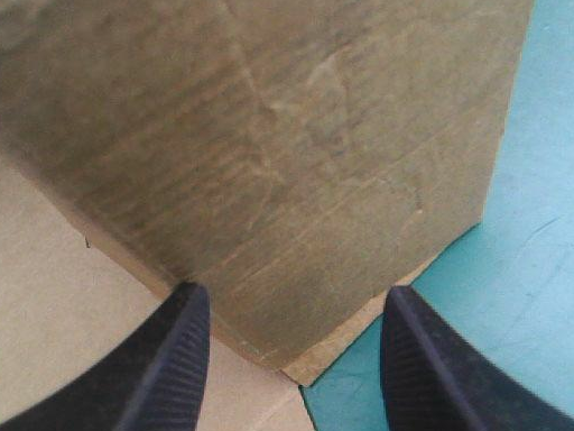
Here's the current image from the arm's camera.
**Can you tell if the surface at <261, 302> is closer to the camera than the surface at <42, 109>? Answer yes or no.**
no

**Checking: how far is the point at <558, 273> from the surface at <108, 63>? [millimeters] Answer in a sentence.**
The point at <558, 273> and the surface at <108, 63> are 184 millimetres apart.

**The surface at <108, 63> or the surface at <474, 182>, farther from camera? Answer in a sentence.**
Checking the surface at <108, 63> against the surface at <474, 182>, the farther from the camera turns out to be the surface at <474, 182>.

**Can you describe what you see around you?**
A large piece of worn brown cardboard fills much of the view, with a lighter tan surface at the lower left. A blue-green surface shows on the right. Two dark, blurry gripper fingertips reach in from the bottom edge.

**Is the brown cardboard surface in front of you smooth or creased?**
It is creased, with wrinkles and scuff marks across it.

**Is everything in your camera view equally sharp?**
No, the gripper fingertips and the upper left of the view are blurry, while other areas are sharper.

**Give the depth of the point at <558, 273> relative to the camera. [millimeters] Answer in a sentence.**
The point at <558, 273> lies at roughly 204 millimetres from the camera.

